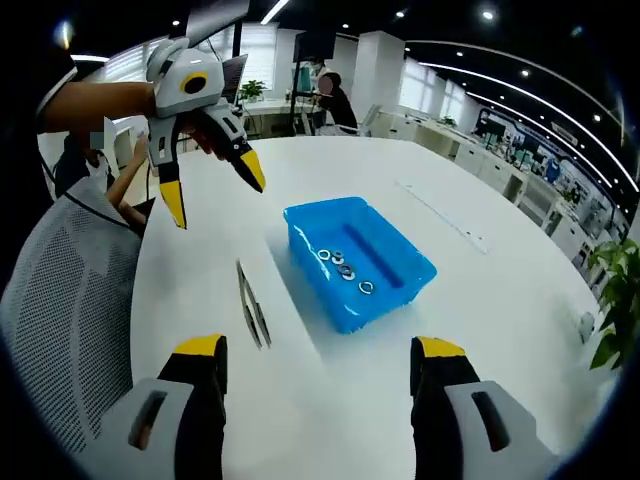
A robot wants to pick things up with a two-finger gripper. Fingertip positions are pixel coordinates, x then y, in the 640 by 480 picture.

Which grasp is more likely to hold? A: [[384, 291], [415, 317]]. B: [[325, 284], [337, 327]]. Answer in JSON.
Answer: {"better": "A", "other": "too_narrow"}

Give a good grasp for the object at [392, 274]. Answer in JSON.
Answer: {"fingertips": [[314, 321], [345, 289]]}

